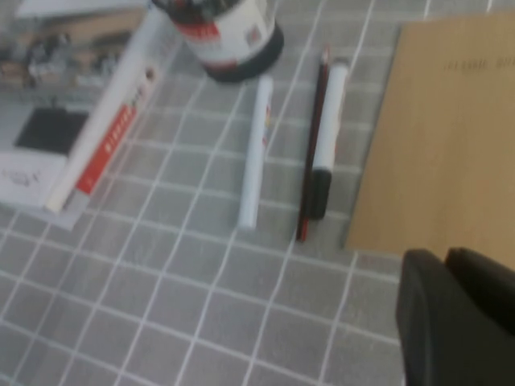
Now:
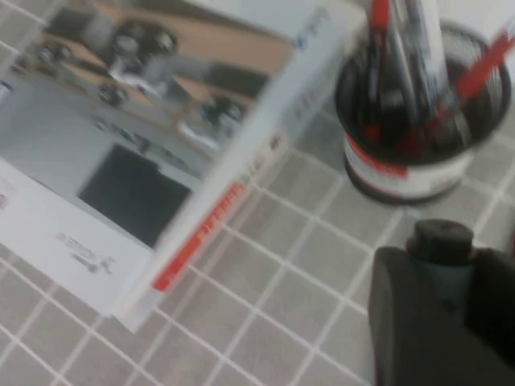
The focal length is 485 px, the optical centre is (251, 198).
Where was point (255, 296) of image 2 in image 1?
[154, 174]
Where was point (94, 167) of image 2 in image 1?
[23, 127]
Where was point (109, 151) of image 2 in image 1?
[31, 113]
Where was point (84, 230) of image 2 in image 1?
[19, 165]
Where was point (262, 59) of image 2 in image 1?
[128, 21]
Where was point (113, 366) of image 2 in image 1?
[58, 258]
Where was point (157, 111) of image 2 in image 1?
[62, 78]
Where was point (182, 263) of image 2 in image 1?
[97, 171]
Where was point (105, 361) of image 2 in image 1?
[51, 257]
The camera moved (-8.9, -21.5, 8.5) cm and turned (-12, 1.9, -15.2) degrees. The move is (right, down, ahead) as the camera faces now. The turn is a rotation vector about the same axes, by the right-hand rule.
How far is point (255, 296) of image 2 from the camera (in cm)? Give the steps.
Same point in image 1: (154, 174)
Lens distortion: small
Without the rotation = (154, 174) rotated by (12, -1.9, 15.2) degrees = (157, 42)
Shift in y = 42 - 296 = -254 px
Pixels from centre = 42 - 198 = -156 px
Depth = (focal length × move down - pixels from centre × move ahead) / shift = (485 × (-21.5) - (-156) × 8.5) / (-254) = (-10427.5 - (-1326)) / (-254) = -9101.5 / (-254) = 35.8 cm
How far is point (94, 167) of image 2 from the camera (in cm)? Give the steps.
Same point in image 1: (23, 127)
Lens distortion: small
Without the rotation = (23, 127) rotated by (12, -1.9, 15.2) degrees = (30, -49)
Shift in y = -49 - 167 = -216 px
Pixels from centre = -49 - 198 = -247 px
Depth = (focal length × move down - pixels from centre × move ahead) / shift = (485 × (-21.5) - (-247) × 8.5) / (-216) = (-10427.5 - (-2099.5)) / (-216) = -8328 / (-216) = 38.6 cm
